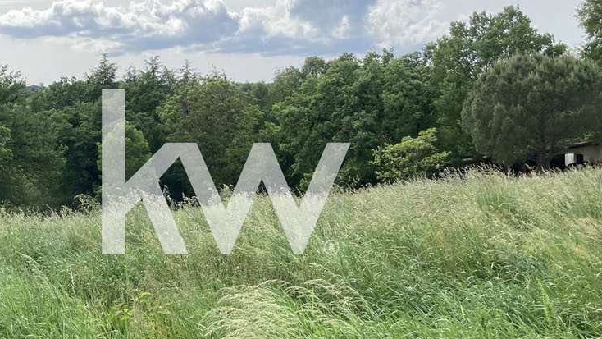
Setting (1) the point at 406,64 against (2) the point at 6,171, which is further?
(1) the point at 406,64

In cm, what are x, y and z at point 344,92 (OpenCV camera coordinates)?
(293, -544, 4056)

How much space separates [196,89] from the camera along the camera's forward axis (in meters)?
38.1

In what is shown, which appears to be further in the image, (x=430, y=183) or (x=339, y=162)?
(x=339, y=162)

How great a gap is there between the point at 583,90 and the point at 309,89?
18191mm

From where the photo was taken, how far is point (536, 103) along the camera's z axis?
31686 mm

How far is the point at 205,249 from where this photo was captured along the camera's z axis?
578 centimetres

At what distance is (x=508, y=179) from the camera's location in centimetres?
912

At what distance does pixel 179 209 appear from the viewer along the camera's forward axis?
8235mm

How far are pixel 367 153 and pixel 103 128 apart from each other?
17446 mm

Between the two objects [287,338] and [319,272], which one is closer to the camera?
[287,338]

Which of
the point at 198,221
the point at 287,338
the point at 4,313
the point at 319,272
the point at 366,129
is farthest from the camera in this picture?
the point at 366,129

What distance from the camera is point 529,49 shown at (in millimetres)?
39159

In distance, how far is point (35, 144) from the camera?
35332 mm

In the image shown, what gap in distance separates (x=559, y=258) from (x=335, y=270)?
5.32 ft

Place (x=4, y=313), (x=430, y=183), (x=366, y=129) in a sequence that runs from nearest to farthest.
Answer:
(x=4, y=313) → (x=430, y=183) → (x=366, y=129)

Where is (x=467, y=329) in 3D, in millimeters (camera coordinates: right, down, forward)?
(928, 903, 3331)

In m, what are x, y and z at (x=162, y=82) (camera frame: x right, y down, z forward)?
(-12.38, -7.79, 49.29)

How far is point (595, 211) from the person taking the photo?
5.90 m

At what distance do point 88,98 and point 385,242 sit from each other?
155 ft

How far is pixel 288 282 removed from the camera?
4.51 m

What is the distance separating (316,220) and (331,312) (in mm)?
2552

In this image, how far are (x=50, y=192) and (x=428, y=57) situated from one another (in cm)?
3075
